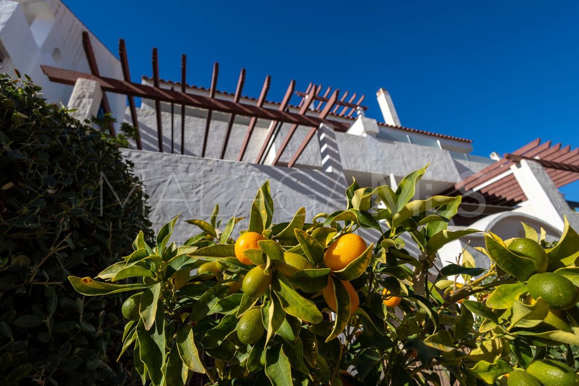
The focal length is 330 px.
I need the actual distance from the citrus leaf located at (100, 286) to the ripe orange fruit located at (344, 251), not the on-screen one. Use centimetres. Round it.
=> 23
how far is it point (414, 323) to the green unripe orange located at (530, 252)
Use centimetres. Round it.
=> 14
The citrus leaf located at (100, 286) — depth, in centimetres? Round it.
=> 31
